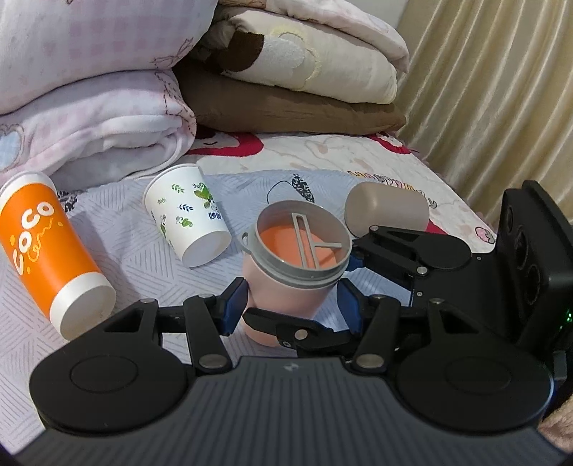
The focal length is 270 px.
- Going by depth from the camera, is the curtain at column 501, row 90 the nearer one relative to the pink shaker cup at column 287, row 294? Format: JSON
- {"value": false}
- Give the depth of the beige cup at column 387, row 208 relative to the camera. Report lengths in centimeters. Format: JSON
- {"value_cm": 31.5}
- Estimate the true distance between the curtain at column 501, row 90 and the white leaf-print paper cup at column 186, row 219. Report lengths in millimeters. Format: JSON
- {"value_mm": 1088}
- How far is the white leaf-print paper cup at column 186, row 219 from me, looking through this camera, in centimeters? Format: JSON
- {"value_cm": 21.3}
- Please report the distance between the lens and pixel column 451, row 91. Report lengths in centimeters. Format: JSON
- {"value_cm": 87.2}
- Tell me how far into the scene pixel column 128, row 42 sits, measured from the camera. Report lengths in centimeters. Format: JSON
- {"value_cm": 20.5}
